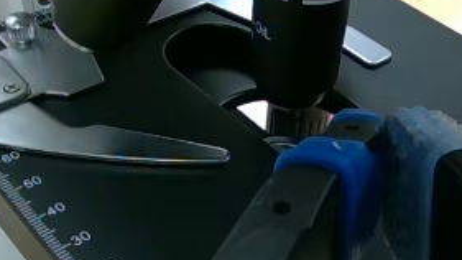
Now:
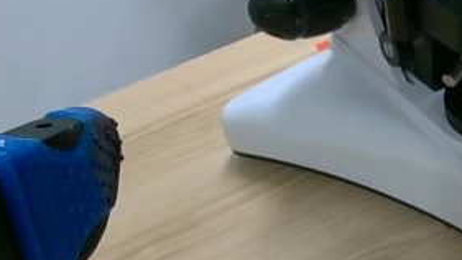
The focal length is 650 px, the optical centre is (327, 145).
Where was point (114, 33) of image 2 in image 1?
out of view
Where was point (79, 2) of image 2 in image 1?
out of view
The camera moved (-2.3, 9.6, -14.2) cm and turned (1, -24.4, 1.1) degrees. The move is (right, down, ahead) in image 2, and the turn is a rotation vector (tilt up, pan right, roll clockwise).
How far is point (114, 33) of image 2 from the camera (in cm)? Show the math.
Match in image 1: out of view, so can't triangulate
Depth by eye: about 153.7 cm
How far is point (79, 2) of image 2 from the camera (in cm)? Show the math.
Match in image 1: out of view, so can't triangulate
Depth by eye: about 147.1 cm
